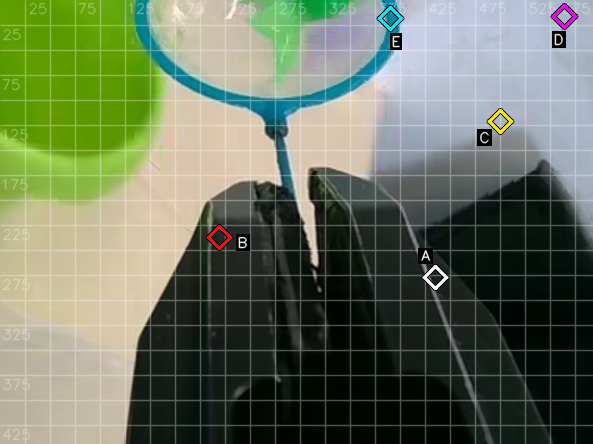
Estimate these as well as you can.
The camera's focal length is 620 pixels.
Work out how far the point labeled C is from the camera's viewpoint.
The point labeled C lies at roughly 0.787 m from the camera.

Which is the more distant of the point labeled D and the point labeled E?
Between the point labeled D and the point labeled E, the more distant from the lens is the point labeled D.

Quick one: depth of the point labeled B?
The camera depth at the point labeled B is 0.070 m.

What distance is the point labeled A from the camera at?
From the lens, the point labeled A is about 0.067 m away.

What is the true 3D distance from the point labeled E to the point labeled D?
The point labeled E and the point labeled D sit about 0.600 m from each other.

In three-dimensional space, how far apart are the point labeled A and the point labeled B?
The distance of the point labeled A from the point labeled B is about 0.024 m.

